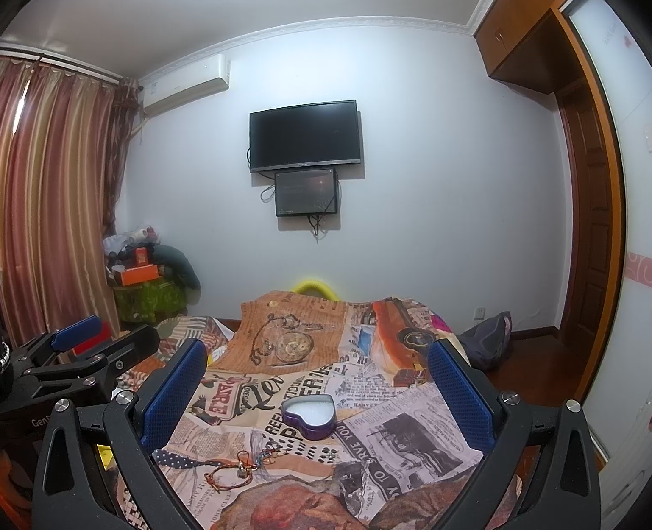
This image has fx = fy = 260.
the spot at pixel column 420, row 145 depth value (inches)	59.6
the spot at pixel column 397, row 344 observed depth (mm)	859
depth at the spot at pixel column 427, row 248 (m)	1.637
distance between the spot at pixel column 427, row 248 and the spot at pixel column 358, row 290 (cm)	54.3
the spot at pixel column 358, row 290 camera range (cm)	175.2
